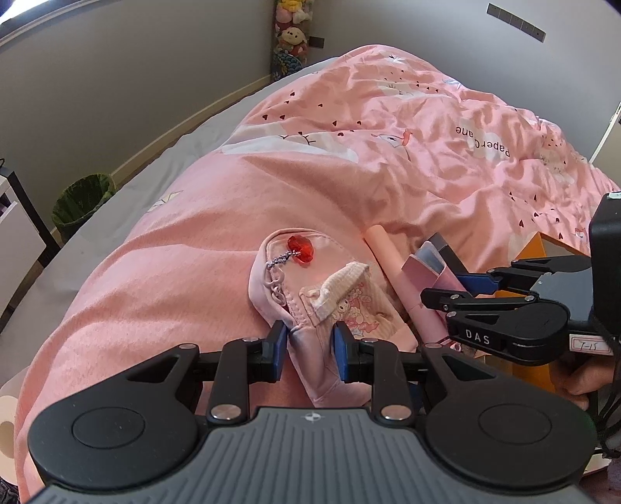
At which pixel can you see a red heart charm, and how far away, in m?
(300,250), 0.176 m

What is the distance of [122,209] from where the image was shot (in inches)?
17.27

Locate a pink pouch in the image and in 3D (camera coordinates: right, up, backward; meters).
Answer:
(349, 306), at (0.022, -0.028, -0.168)

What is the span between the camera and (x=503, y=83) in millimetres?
1397

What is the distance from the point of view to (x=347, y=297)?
16.8cm

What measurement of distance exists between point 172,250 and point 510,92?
2.240 m

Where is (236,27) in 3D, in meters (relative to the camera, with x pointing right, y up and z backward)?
(-0.463, 1.429, -1.316)

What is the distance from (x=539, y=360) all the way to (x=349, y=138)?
1.353 ft

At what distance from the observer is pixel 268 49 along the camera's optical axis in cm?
171.4

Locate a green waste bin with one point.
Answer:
(84,202)

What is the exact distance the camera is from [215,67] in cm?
138.9

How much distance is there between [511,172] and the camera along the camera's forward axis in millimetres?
543

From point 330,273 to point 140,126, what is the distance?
4.812 ft

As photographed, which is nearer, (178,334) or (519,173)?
(178,334)

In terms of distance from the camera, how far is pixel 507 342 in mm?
130

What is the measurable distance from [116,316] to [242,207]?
0.134 meters

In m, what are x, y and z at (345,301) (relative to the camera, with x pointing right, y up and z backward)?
(0.019, -0.024, -0.166)

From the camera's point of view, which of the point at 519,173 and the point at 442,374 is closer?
the point at 442,374

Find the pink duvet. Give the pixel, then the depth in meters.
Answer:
(388, 163), 0.399 meters

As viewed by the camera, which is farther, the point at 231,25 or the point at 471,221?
the point at 231,25

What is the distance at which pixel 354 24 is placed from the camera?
154.9 centimetres
